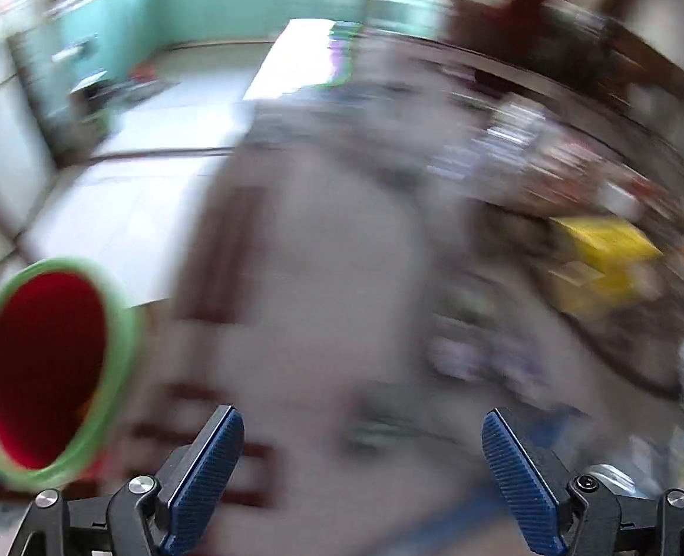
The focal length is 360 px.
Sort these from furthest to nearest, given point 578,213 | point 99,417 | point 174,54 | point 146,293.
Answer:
point 174,54
point 146,293
point 578,213
point 99,417

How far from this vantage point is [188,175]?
1334 mm

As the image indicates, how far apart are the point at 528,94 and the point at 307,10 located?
7.421 ft

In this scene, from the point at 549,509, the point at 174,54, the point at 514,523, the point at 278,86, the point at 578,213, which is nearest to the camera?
the point at 549,509

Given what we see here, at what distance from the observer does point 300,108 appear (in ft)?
1.179

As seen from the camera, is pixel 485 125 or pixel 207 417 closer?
pixel 207 417

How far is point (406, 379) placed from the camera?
0.689ft

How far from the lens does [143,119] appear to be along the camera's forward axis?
1570 millimetres

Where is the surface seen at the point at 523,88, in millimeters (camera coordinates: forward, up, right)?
(471, 312, 284)

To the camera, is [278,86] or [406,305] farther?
[278,86]

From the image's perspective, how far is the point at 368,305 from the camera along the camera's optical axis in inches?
9.28

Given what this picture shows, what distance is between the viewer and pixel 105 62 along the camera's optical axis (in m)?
1.447

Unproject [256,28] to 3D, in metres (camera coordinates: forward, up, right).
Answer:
(2.096, 1.803, -0.629)

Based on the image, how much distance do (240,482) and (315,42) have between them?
57.2cm

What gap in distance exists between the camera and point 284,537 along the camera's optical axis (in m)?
0.153

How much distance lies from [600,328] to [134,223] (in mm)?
1396

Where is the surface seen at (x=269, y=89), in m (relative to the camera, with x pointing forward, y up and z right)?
(0.380, 0.222, -0.087)

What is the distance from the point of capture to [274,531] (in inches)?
6.09

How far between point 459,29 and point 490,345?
112.4 cm

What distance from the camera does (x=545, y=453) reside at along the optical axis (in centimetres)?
7.7

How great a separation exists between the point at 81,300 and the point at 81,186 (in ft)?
4.466

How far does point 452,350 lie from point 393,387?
0.157 ft

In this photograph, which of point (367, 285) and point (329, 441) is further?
point (367, 285)
